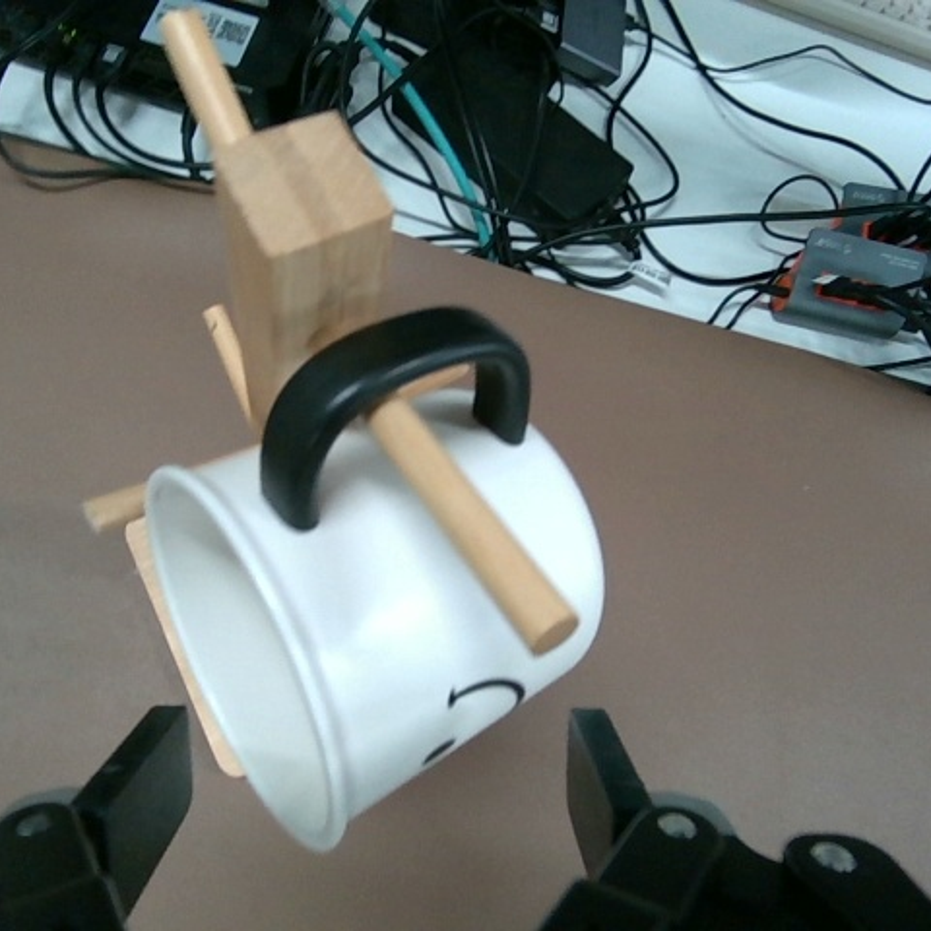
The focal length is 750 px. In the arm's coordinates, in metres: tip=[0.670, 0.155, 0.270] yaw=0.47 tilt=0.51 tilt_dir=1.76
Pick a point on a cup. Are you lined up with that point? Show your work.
Cup: pixel (381, 621)
Spot straight below the gripper: (377, 757)
Error right in the image ~ -0.001 m
Error up in the image ~ 0.024 m
Image right, in the arm's axes = (cos(yaw), sin(yaw)) = (cos(0.47), sin(0.47)) = (0.892, 0.453)
Image up, in the arm's axes = (-sin(yaw), cos(yaw)) = (-0.453, 0.892)
Move = error right * image right + error up * image up = -0.001 * (0.892, 0.453) + 0.024 * (-0.453, 0.892) = (-0.012, 0.021) m
New position = tip + move = (0.670, 0.155) + (-0.012, 0.021) = (0.658, 0.176) m
Length of the move = sqrt((-0.012)**2 + 0.021**2) = 0.024 m
Lined up (within 0.02 m)? 0.024 >= 0.02, so no
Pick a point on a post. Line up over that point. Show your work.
Post: pixel (303, 253)
Spot straight below the gripper: (377, 757)
Error right in the image ~ -0.019 m
Error up in the image ~ 0.078 m
Image right, in the arm's axes = (cos(yaw), sin(yaw)) = (cos(0.47), sin(0.47)) = (0.892, 0.453)
Image up, in the arm's axes = (-sin(yaw), cos(yaw)) = (-0.453, 0.892)
Move = error right * image right + error up * image up = -0.019 * (0.892, 0.453) + 0.078 * (-0.453, 0.892) = (-0.052, 0.061) m
New position = tip + move = (0.670, 0.155) + (-0.052, 0.061) = (0.618, 0.216) m
Length of the move = sqrt((-0.052)**2 + 0.061**2) = 0.080 m
Lined up before the move (within 0.02 m)? 0.080 >= 0.02, so no
